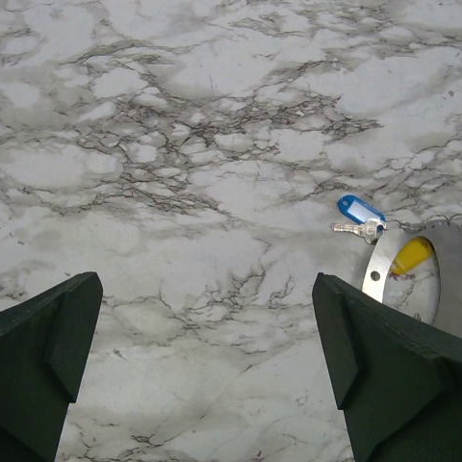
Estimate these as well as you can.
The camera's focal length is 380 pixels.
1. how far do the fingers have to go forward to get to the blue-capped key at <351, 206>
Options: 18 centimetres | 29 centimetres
18 centimetres
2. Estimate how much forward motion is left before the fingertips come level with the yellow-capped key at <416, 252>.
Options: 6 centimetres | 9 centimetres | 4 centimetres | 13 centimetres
13 centimetres
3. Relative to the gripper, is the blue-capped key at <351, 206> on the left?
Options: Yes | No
No
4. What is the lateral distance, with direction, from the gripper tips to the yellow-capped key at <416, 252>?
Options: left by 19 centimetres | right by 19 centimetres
right by 19 centimetres
